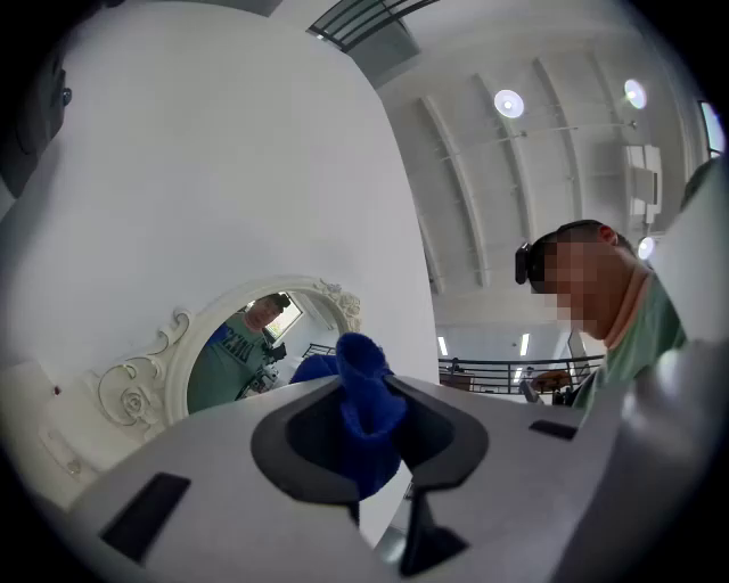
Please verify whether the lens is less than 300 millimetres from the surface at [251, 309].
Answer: No.
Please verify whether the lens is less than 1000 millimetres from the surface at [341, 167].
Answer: Yes.
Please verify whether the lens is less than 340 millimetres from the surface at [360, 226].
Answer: No.
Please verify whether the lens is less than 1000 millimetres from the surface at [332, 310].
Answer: Yes.
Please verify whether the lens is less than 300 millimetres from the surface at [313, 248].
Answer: No.
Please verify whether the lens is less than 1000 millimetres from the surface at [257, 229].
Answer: Yes.
